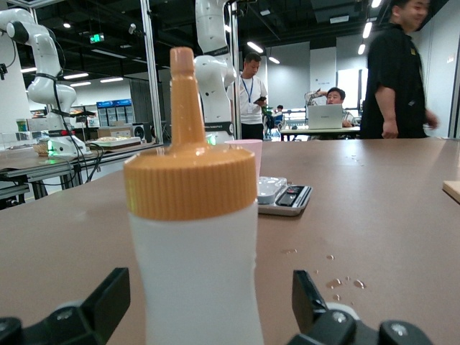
Q1. Suppose a hand presses on the camera-view right side of the cup and shoves it sideways; will the cup go away from the gripper or toward the gripper?
A1. toward the gripper

Q2. Seen from the camera, would moving rightward make the gripper's sideways miss of the cup worse?
A2. no

